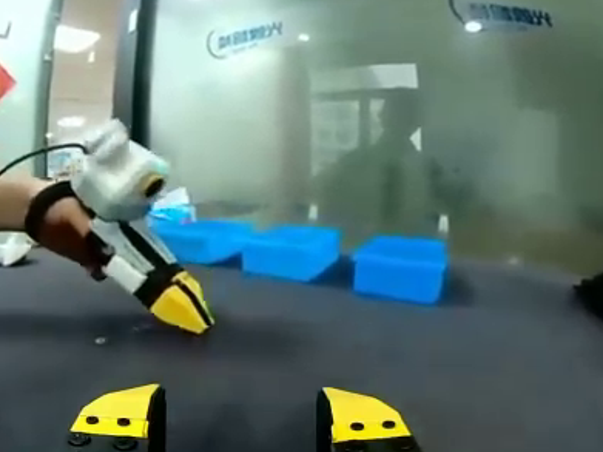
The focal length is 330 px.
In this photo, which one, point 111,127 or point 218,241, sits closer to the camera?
point 111,127

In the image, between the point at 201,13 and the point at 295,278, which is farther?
the point at 201,13

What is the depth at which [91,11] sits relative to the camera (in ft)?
3.72

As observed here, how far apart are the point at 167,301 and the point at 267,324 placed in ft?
0.35

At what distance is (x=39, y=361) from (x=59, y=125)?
5.586ft

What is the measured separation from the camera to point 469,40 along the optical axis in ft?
1.75

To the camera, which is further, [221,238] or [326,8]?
[326,8]

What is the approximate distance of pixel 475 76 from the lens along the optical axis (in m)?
0.55

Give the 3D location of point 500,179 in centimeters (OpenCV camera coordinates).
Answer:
(39.8, -9.2, 55.7)

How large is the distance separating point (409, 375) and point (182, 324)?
187 mm

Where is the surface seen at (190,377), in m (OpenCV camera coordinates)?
(-0.076, 0.109, 0.206)

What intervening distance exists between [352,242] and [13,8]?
2.11 metres

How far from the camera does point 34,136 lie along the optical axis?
1.28 meters

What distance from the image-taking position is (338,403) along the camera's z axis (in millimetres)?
90

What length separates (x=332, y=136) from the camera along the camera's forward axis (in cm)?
69.8

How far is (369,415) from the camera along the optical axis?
85 millimetres

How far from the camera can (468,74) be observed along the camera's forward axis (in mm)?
551

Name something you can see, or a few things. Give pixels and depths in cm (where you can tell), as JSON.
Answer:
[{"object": "blue bins", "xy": [205, 239], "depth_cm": 49.8}, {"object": "glass wall", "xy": [383, 88]}]
